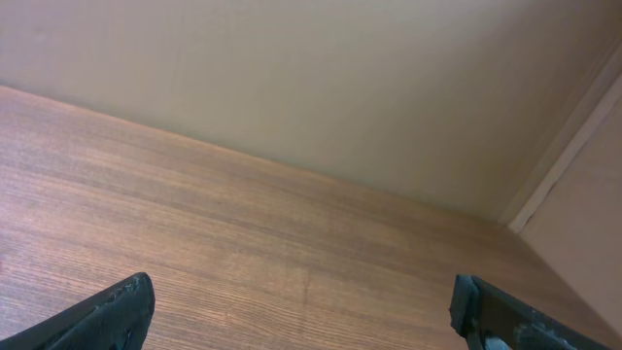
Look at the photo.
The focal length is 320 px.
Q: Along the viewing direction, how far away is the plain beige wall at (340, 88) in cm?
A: 58.6 cm
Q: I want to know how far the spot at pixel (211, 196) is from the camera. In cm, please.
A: 45.6 cm
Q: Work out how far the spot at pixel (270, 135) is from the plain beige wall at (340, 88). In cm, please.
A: 16.2 cm
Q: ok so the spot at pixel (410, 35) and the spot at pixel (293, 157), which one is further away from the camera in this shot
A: the spot at pixel (293, 157)
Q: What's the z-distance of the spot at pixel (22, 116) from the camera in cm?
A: 49.4 cm
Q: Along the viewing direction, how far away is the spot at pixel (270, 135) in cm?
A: 62.5 cm
